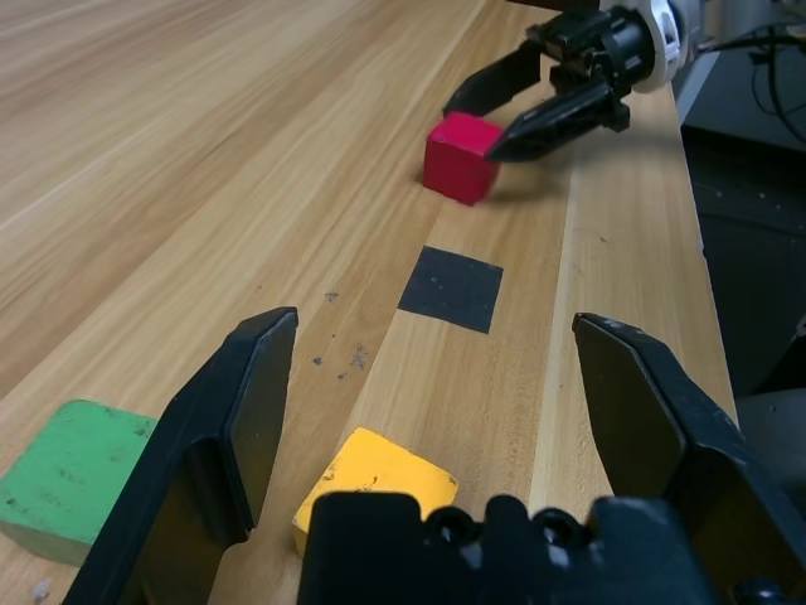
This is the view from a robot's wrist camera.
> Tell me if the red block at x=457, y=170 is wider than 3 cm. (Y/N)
Y
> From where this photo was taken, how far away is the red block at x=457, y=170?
It's 32.1 cm away.
